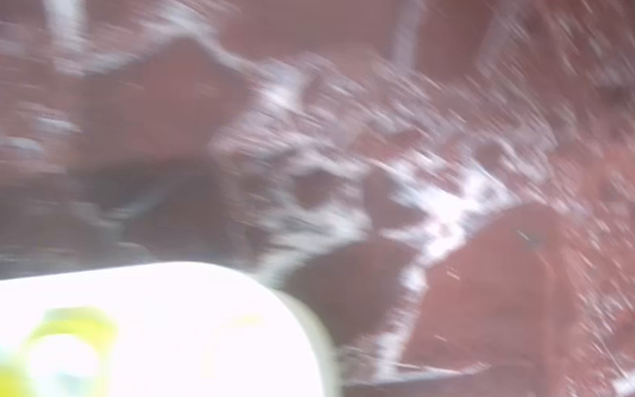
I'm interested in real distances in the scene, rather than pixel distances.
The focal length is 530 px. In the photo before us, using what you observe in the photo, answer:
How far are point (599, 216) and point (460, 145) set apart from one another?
0.074 metres

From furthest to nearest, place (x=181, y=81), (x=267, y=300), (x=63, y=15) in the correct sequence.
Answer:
(x=63, y=15)
(x=181, y=81)
(x=267, y=300)

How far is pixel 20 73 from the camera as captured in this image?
0.338 m

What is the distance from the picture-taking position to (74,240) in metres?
0.318

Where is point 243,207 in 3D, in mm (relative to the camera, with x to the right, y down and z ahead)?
(-34, 6, 290)

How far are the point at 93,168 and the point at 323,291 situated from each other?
134 mm

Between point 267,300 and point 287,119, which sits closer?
point 267,300

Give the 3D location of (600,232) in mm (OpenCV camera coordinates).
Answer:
(133, 13, 228)

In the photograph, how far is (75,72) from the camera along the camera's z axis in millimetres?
328

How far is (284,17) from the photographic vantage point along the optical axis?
0.294 m

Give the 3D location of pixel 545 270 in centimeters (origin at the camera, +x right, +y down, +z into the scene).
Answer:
(10.8, 3.1, 23.5)

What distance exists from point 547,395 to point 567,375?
1.4 centimetres

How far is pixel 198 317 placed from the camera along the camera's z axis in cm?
27.4

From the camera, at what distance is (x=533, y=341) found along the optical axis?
23.2 cm

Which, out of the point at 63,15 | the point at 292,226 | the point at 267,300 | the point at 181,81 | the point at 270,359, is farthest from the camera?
the point at 63,15

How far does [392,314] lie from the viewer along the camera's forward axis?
0.257 m

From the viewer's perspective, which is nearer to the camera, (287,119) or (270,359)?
(270,359)

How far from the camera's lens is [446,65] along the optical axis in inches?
10.38

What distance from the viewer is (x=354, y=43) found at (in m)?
0.280

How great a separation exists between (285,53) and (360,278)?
11.1 centimetres

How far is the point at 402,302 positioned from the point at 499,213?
6.2 centimetres

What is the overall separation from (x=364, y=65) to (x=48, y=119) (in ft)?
0.550
